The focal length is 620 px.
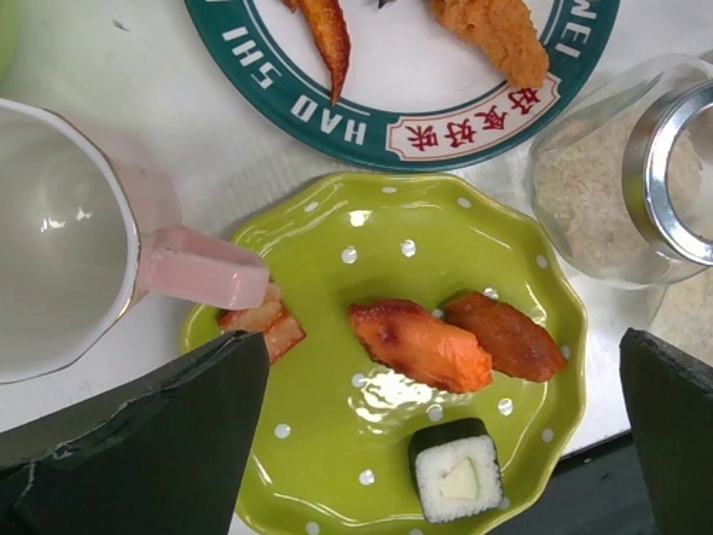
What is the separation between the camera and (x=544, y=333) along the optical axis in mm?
298

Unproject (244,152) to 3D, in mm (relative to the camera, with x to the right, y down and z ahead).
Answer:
(-50, -53, 296)

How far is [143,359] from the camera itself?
0.307 metres

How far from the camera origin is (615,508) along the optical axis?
1.113 feet

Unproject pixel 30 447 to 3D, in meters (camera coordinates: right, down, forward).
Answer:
(-0.041, 0.023, 0.084)

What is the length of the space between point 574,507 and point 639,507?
42mm

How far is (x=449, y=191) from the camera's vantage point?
11.31 inches

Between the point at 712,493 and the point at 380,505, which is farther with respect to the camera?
the point at 380,505

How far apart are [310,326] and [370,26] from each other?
0.142m

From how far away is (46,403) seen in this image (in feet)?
1.011

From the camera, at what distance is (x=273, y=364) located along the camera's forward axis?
0.303 metres

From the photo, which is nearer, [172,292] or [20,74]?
[172,292]

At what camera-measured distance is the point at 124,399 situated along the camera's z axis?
10.3 centimetres

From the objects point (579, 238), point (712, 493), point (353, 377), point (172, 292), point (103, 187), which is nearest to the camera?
point (712, 493)

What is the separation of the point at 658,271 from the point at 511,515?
5.96 inches

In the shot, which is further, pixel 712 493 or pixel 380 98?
pixel 380 98

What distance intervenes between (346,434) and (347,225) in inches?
4.10

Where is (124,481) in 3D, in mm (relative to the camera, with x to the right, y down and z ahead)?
(-32, 30, 92)

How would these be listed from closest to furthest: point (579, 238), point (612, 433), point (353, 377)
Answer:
point (579, 238)
point (353, 377)
point (612, 433)

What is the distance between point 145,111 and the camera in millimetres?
292

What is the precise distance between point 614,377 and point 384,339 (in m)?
0.139

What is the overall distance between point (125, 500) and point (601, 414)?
0.296m

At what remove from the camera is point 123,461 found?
0.299ft
